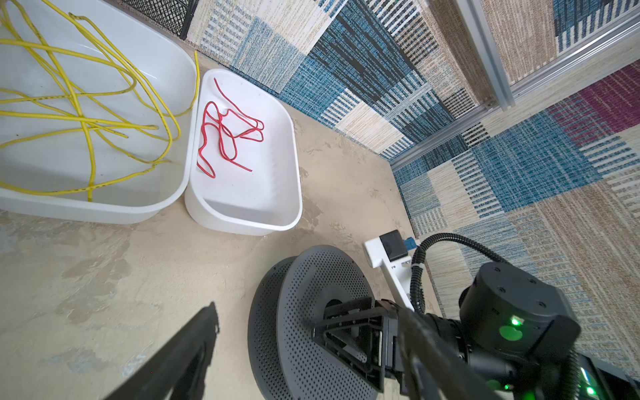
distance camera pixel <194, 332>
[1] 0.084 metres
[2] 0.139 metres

1

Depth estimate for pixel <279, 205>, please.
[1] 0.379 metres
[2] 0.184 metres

1

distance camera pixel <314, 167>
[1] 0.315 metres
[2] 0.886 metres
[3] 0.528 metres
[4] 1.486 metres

3

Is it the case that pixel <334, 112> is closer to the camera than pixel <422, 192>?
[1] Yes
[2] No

1

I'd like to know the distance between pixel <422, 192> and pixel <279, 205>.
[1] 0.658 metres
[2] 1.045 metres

1

